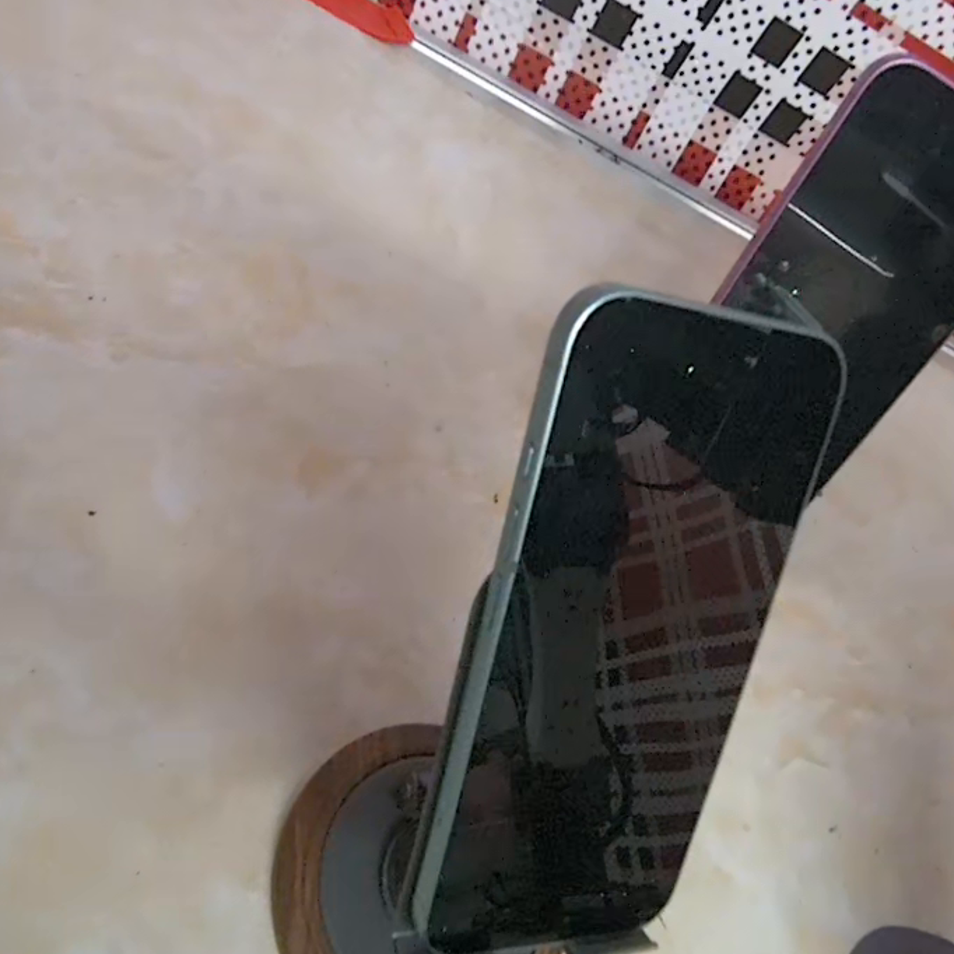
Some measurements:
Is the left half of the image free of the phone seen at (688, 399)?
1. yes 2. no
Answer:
1. yes
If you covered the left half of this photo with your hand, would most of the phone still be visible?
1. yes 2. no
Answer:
1. yes
